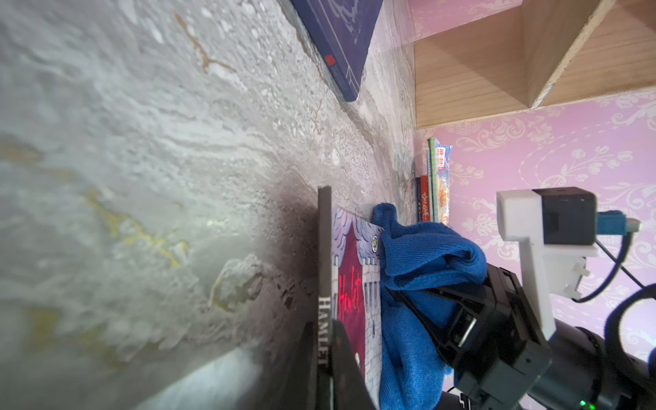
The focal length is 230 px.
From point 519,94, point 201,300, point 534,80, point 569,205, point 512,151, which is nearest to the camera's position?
point 201,300

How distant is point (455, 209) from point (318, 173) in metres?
0.665

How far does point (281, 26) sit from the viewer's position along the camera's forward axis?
0.102 metres

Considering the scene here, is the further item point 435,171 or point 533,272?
point 435,171

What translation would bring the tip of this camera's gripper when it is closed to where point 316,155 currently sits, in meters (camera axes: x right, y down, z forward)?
(-0.005, -0.074, 0.031)

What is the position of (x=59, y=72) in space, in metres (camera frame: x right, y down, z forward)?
(-0.050, -0.023, 0.043)

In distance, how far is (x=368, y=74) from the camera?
8.49 inches

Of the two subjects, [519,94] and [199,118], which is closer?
[199,118]

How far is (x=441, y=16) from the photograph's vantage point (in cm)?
57.2

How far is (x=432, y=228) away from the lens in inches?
8.34

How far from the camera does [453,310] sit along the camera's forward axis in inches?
7.45

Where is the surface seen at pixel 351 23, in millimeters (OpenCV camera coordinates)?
(17, -110, 151)

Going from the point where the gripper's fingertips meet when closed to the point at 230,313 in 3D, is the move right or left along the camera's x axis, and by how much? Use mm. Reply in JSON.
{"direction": "left", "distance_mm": 31}

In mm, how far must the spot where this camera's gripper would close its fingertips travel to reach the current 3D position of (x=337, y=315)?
16

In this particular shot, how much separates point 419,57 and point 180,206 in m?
0.632

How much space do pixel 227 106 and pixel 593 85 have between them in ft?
1.993

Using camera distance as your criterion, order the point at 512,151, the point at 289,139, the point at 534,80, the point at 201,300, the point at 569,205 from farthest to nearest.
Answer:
the point at 512,151
the point at 534,80
the point at 569,205
the point at 289,139
the point at 201,300

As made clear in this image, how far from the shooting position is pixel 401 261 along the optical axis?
0.186 m

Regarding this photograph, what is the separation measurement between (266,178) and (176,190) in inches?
1.36

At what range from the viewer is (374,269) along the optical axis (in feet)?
0.615

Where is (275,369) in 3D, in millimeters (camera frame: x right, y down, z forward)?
(-20, 63, 92)

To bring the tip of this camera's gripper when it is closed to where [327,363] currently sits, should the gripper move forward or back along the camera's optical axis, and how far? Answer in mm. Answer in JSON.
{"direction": "back", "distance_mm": 19}

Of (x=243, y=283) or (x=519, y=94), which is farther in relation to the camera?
(x=519, y=94)

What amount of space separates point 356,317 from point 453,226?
0.636 m

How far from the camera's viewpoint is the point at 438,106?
1.678 ft

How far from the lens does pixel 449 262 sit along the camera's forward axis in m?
0.188
